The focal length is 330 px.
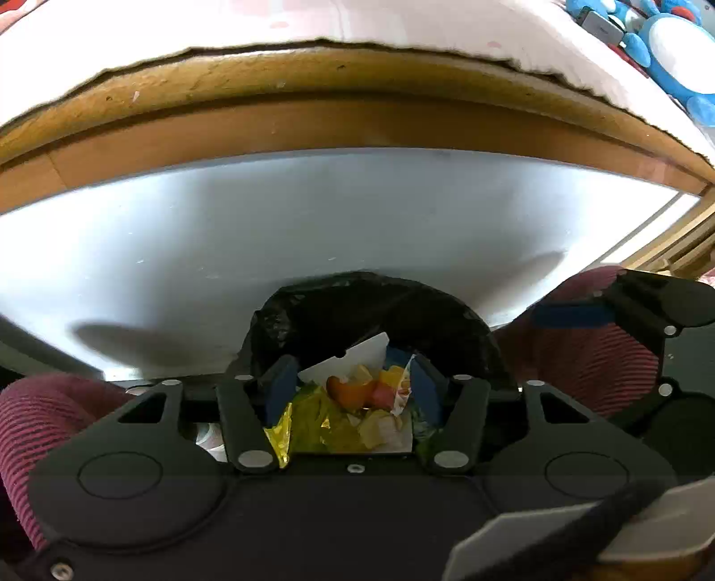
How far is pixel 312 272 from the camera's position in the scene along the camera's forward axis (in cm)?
33.1

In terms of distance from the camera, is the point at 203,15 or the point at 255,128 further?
the point at 255,128

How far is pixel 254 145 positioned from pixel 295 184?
0.225ft

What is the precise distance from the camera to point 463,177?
24.6cm

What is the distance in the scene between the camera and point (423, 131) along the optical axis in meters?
0.164

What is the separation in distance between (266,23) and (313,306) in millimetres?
278

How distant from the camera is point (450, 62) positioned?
112 millimetres

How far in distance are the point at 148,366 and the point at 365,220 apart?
49.6 cm

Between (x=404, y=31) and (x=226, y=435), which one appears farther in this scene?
(x=404, y=31)

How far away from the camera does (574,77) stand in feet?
0.404

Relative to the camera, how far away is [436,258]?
358 mm

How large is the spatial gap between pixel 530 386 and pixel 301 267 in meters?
0.261

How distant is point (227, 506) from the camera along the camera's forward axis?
45mm

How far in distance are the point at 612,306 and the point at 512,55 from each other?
0.149 meters

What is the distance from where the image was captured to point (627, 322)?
0.140m

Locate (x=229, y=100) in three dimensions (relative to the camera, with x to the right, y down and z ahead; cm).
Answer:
(-5.4, -7.9, 12.2)

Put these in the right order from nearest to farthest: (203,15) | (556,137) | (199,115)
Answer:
(203,15) → (199,115) → (556,137)

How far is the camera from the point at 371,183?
23.5 centimetres

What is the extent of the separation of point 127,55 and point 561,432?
17.8 centimetres

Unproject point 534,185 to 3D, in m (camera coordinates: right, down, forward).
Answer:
(0.165, -0.089, 0.267)

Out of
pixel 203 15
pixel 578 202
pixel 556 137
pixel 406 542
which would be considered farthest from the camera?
pixel 578 202

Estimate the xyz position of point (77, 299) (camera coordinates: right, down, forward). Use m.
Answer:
(-0.310, 0.019, 0.278)

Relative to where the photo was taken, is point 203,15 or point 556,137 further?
point 556,137
